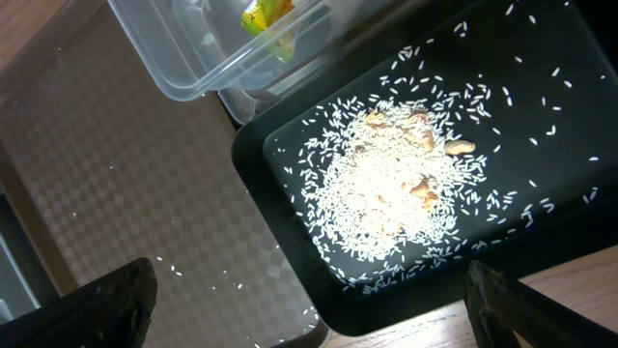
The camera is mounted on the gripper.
I'd like to know which is nearer the camera: the spot at x=491, y=333 or the spot at x=131, y=240. Answer: That would be the spot at x=491, y=333.
Estimate the distance from the camera to the spot at x=44, y=272. Use cm. Answer: 36.7 centimeters or so.
Could you estimate how far the spot at x=526, y=178 is from the camera in cm? Answer: It's about 22.7 centimeters away.
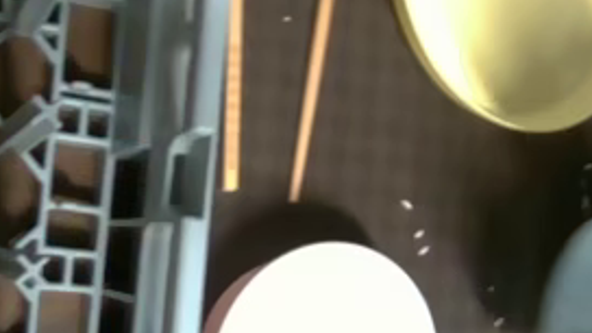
I'd like to know which is nearer the camera: the spot at x=153, y=127 or the spot at x=307, y=103. Answer: That would be the spot at x=153, y=127.
Estimate the distance from the camera to the spot at x=101, y=238. Use cm. Answer: 30.8 centimeters or so.
Could you estimate how far the spot at x=360, y=297 is from the camera in cm? Answer: It's about 35.3 centimeters away.
